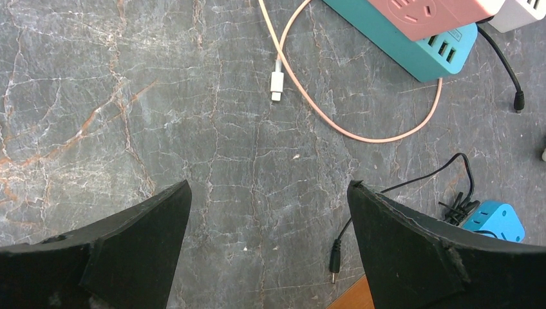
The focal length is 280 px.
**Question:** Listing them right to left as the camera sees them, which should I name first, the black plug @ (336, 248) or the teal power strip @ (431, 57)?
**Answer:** The teal power strip.

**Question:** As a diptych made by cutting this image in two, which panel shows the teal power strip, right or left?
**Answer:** Right.

